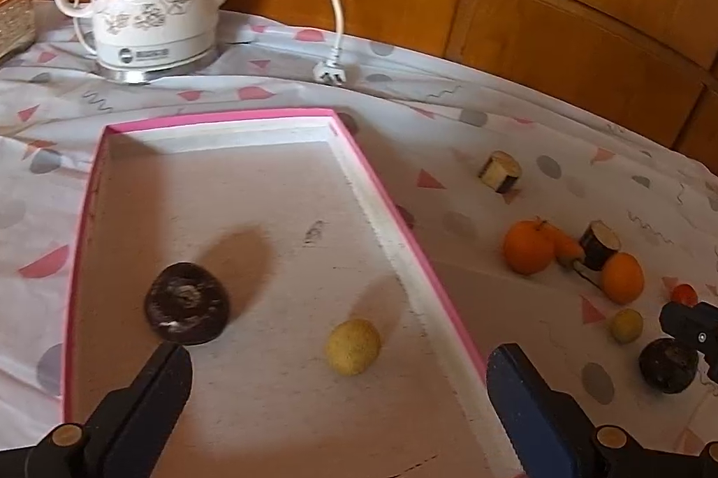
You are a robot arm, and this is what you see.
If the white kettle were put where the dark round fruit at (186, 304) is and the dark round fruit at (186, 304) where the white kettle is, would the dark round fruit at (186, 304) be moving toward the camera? no
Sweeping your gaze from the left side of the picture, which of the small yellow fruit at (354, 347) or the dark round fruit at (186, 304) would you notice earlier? the dark round fruit
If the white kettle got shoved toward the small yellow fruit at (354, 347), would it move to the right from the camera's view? yes
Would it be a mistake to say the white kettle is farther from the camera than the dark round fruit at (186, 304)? no
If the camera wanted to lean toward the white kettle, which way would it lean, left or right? left
